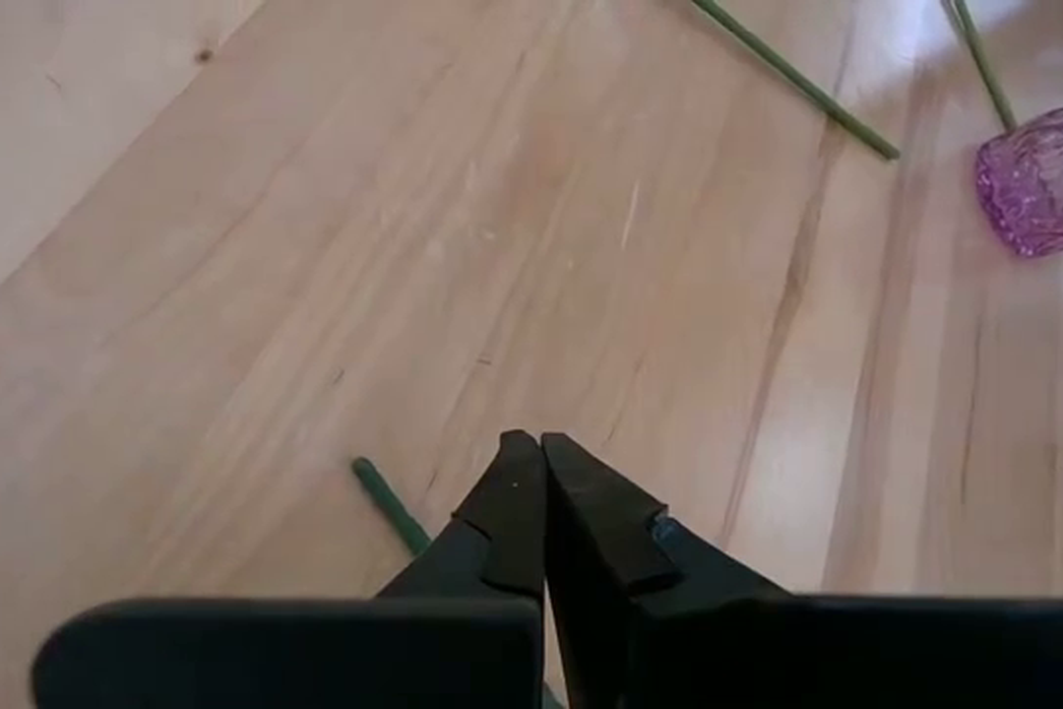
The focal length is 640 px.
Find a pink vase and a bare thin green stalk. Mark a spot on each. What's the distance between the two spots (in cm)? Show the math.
Pink vase: at (1042, 160), depth ≈ 31.0 cm
Bare thin green stalk: at (756, 46), depth ≈ 25.9 cm
Offset in the image plane ≈ 16.6 cm
Depth offset = 31.0 − 25.9 = 5.1 cm
Total distance = √(offset in the image plane² + depth offset²) = √(16.6² + 5.1²) = 17.4 cm
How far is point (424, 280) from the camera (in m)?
0.167
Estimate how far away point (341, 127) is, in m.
0.165
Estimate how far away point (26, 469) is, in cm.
11.8
